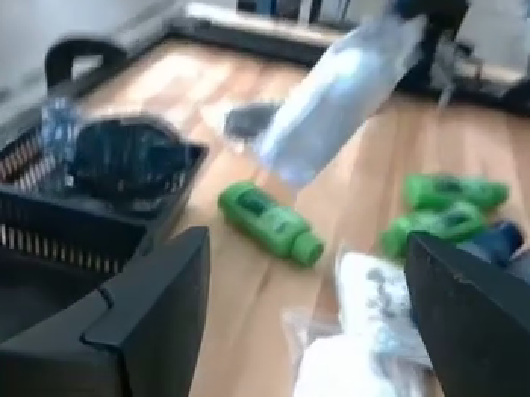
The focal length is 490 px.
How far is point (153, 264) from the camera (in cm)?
8.6
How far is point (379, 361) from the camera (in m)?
0.31
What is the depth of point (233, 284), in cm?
37.8
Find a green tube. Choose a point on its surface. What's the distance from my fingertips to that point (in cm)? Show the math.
Where the fingertips would meet: at (309, 258), depth ≈ 11.0 cm
Green tube: at (271, 223), depth ≈ 40.5 cm
Ahead = object depth - fingertip depth = 40.5 - 11.0 = 29.5 cm
Right of the fingertips ≈ -0.3 cm
Down from the fingertips ≈ 2.2 cm
Distance = √(ahead² + right² + down²) = √(29.5² + (-0.3)² + 2.2²) = 29.6 cm
